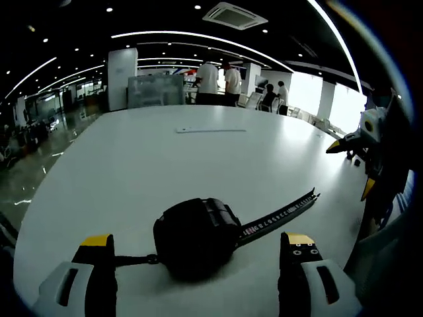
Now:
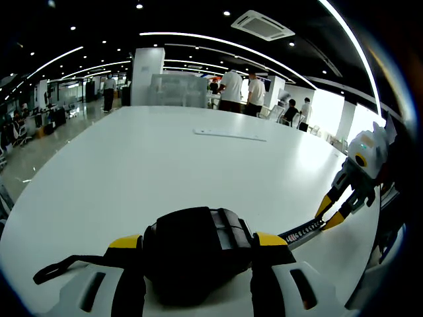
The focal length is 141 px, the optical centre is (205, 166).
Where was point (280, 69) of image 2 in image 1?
[255, 56]
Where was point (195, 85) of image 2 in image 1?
[171, 81]
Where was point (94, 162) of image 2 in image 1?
[87, 175]
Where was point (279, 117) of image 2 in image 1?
[258, 103]
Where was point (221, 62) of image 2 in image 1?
[195, 55]
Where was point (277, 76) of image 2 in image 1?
[253, 63]
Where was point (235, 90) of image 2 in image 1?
[211, 81]
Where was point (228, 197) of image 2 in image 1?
[218, 189]
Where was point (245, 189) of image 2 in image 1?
[233, 180]
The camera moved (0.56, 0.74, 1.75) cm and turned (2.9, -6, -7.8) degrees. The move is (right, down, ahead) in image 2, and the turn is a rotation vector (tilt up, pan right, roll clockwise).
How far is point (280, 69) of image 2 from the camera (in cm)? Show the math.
Match in image 1: (255, 56)
Lens distortion: too large to triangulate
Depth by eye ≈ 401.0 cm
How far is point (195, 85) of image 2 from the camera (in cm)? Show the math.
Match in image 1: (171, 81)
Lens distortion: too large to triangulate
Depth by eye ≈ 99.4 cm
